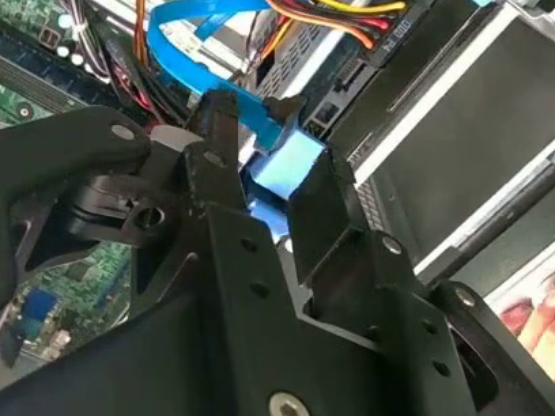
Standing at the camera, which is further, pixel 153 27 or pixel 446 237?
pixel 446 237

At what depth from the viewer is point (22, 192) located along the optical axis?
3.07 inches

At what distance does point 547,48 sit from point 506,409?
18.2cm

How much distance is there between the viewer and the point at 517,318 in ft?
1.490

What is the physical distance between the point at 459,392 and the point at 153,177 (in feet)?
0.217

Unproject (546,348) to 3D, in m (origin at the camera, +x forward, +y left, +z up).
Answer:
(0.419, -0.198, -0.104)

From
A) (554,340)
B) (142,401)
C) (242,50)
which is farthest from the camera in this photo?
(554,340)

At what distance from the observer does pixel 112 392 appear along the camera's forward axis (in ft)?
0.207

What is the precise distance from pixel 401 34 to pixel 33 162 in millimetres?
127

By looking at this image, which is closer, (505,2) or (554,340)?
(505,2)

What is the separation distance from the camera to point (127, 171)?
102 millimetres

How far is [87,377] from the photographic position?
6.3 centimetres

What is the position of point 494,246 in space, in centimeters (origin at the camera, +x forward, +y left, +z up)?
(19.9, -7.7, -1.4)

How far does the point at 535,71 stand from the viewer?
0.767 feet

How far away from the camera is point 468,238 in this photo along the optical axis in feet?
0.671

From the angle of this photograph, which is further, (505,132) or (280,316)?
(505,132)

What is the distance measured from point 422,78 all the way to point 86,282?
0.322m

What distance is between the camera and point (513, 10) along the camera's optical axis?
172 mm

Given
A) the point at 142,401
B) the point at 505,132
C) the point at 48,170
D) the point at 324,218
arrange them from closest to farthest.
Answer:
the point at 142,401, the point at 48,170, the point at 324,218, the point at 505,132

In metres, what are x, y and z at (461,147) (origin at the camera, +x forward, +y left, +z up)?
(0.266, -0.088, 0.029)

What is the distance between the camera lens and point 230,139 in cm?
12.8

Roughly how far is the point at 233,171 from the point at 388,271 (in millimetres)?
38

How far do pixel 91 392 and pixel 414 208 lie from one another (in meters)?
0.237
